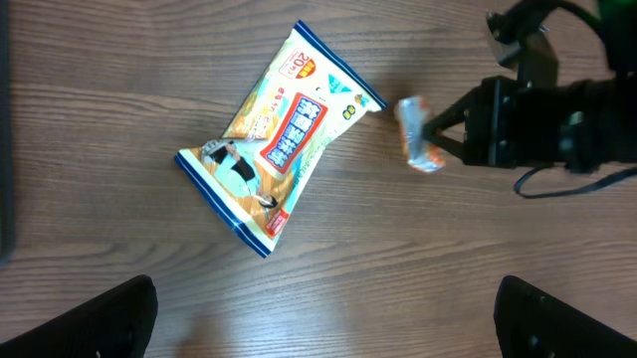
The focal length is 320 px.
Input: Must the end effector translate rightward to align with the snack bag @ (x=249, y=169)? True or false?
Output: False.
Input: What is the lateral distance, with direction, from the gripper tips to the packet @ (x=421, y=152)?
Output: Right: 11.0 cm.
Input: What forward distance along the gripper's pointing direction separates the fingertips from the snack bag @ (x=249, y=169)?
Output: Around 22.8 cm.
Input: Project the fingertip-to-packet @ (x=421, y=152) vector onto the approach axis: how long is it?
Output: Around 25.6 cm.
